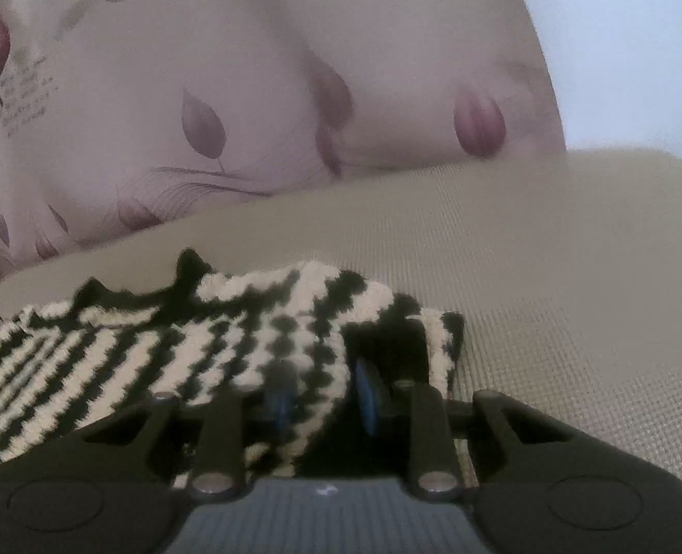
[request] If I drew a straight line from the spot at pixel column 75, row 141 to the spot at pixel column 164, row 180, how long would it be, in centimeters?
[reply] About 13.7 cm.
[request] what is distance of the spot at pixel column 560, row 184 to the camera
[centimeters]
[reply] About 28.0 cm.
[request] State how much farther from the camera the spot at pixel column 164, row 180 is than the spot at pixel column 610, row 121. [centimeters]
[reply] About 10.1 cm.
